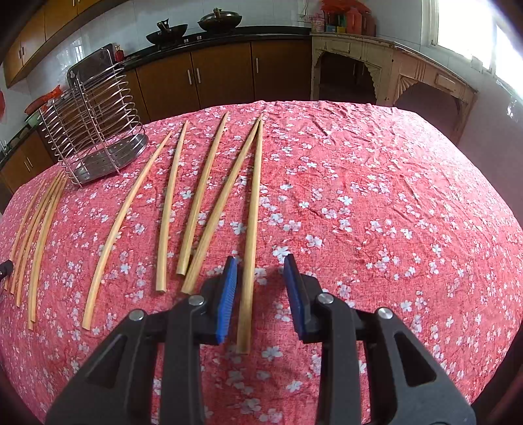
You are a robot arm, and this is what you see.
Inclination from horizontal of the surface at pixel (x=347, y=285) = 0 deg
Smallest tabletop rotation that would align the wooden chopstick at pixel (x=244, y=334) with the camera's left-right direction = 88 deg
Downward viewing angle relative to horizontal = 50 deg
